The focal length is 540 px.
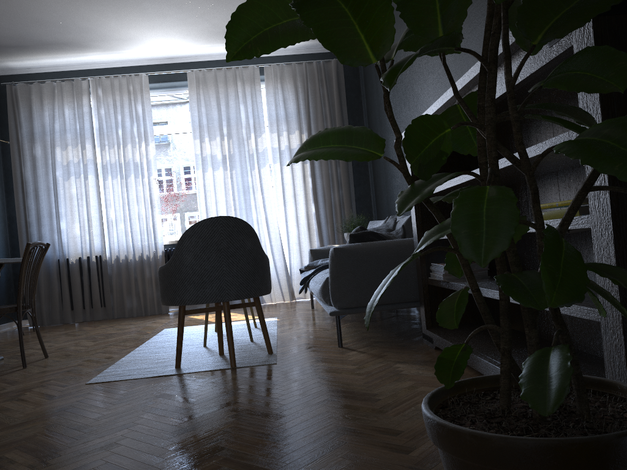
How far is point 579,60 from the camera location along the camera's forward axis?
0.91m

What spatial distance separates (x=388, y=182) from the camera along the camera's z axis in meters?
5.60

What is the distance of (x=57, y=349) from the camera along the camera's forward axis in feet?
13.8

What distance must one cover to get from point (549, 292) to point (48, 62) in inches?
266

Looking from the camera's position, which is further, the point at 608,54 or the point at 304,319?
the point at 304,319

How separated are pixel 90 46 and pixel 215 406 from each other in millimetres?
5055

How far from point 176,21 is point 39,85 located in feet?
6.32

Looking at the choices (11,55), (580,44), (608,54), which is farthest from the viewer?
(11,55)

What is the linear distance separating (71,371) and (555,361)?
3091mm

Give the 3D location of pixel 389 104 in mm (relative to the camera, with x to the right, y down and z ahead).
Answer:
(130, -238, 925)

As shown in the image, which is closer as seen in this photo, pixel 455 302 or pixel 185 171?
pixel 455 302

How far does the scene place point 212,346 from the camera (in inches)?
144

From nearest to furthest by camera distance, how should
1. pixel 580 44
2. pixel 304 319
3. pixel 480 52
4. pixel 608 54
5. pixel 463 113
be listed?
pixel 608 54
pixel 463 113
pixel 580 44
pixel 480 52
pixel 304 319

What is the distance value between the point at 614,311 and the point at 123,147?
5.84m

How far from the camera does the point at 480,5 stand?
2894 mm

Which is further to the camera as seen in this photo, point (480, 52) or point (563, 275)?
point (480, 52)

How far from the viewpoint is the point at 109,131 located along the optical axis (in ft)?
20.3

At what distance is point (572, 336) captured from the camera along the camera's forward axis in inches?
86.7

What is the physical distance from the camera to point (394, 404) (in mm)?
1978

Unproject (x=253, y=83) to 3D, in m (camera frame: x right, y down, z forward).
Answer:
(-0.70, -1.86, 6.30)

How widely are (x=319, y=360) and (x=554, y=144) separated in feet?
5.68

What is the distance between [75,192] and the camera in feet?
20.5

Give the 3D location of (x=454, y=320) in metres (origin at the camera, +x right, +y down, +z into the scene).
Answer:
(0.30, 0.17, 1.16)
